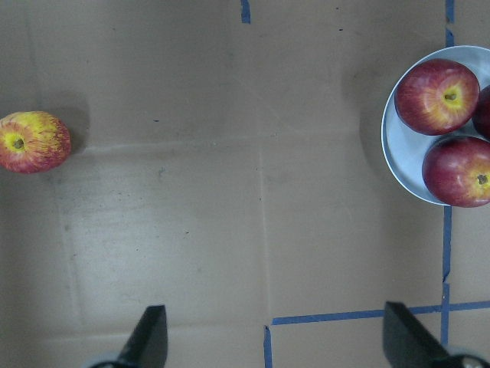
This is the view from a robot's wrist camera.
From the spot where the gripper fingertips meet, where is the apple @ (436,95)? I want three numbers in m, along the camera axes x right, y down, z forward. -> (0.178, -0.146, 0.195)
